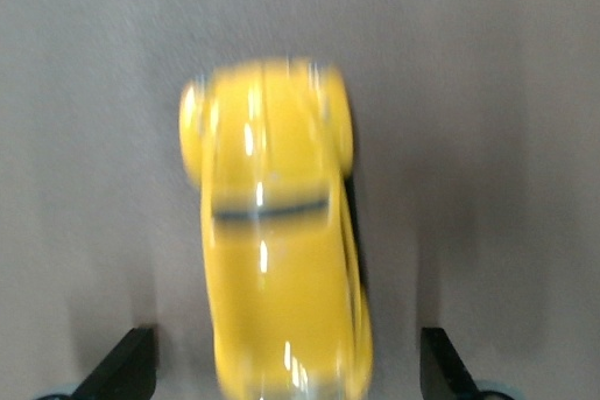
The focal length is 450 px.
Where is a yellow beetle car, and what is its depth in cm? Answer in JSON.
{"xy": [276, 243], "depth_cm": 11.5}
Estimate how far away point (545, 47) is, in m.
0.141
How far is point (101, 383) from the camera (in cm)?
11.6
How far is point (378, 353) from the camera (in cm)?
14.8
